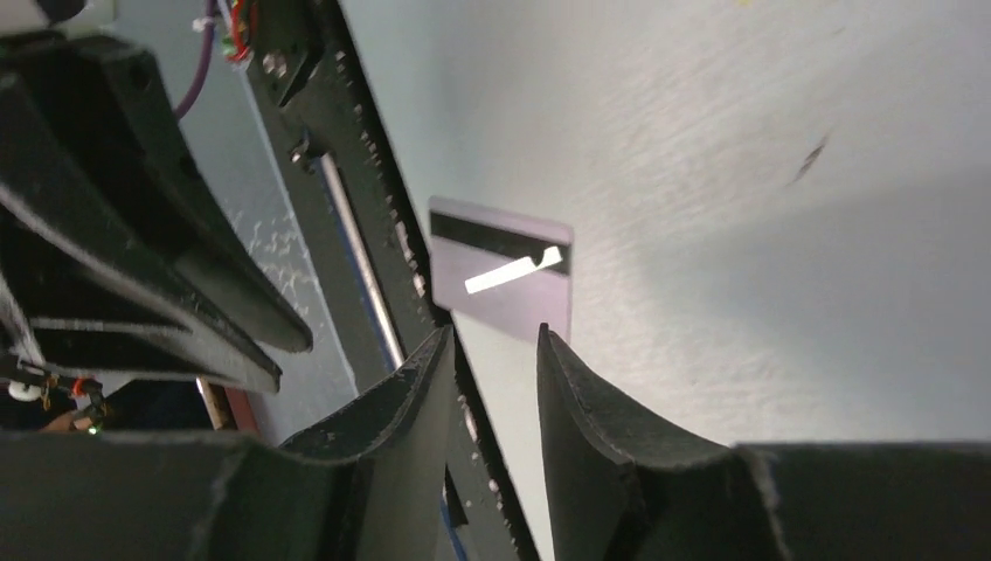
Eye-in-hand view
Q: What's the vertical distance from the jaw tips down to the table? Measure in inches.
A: around 1.9 inches
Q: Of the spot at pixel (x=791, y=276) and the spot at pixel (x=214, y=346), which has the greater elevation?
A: the spot at pixel (x=214, y=346)
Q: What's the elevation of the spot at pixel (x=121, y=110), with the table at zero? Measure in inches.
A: around 4.2 inches
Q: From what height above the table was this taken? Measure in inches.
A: around 5.5 inches
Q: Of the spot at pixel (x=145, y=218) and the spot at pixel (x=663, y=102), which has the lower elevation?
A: the spot at pixel (x=663, y=102)
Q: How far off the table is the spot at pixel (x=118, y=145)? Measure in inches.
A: around 4.3 inches
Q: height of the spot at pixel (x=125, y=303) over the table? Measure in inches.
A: around 4.8 inches
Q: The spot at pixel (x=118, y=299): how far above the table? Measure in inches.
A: around 4.9 inches
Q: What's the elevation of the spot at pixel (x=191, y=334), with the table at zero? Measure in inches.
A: around 4.3 inches
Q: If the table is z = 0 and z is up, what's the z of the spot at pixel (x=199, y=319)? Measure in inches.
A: around 4.2 inches
